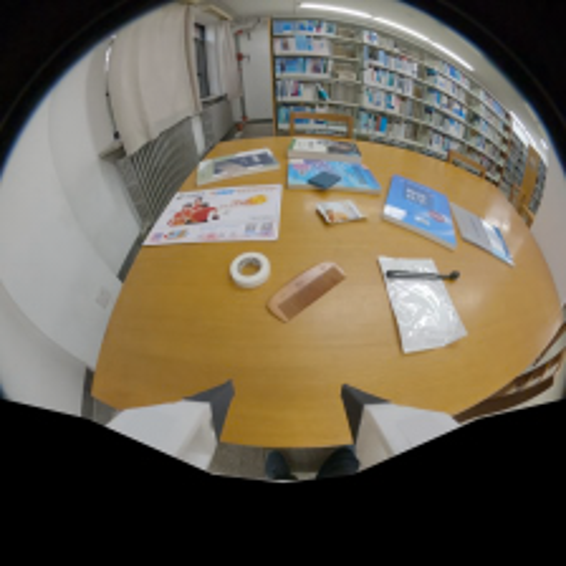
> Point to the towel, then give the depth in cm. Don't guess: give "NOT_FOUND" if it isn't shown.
NOT_FOUND
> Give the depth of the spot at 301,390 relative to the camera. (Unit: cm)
26.0cm.
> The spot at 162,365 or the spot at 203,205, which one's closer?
The spot at 162,365.
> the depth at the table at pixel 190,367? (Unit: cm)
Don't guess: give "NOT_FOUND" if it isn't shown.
27.8cm.
